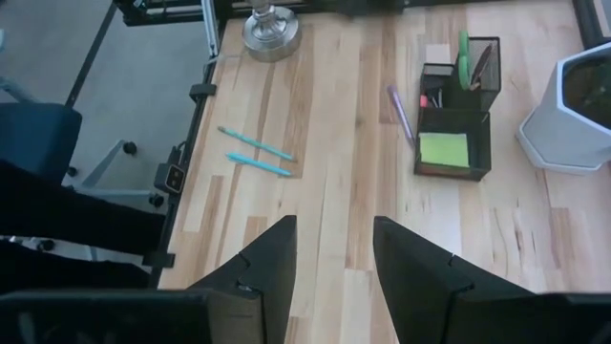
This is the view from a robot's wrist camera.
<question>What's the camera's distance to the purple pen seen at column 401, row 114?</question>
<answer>0.574 m</answer>
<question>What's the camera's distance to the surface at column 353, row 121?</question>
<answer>0.586 m</answer>
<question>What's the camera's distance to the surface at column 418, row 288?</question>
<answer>0.072 m</answer>
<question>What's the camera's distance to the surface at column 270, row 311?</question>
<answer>0.065 m</answer>
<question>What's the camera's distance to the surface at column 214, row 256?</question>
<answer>0.537 m</answer>
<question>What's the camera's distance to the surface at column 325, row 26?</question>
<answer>0.685 m</answer>
